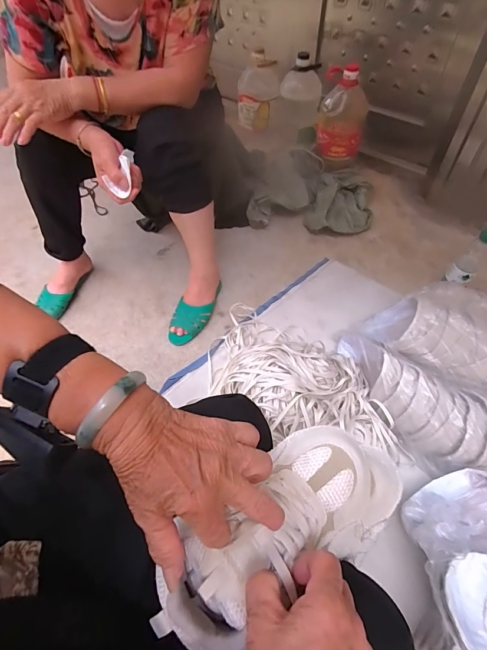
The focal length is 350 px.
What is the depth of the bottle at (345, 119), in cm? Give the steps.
Opposite edges: (356, 63), (333, 162)
Real size ≈ 33.9 cm
Apparent size = √((356 - 333)² + (162 - 63)²) = 102 px
Distance from the camera = focal length × real size / apparent size = 350 × 33.9 / 102 = 116.3 cm
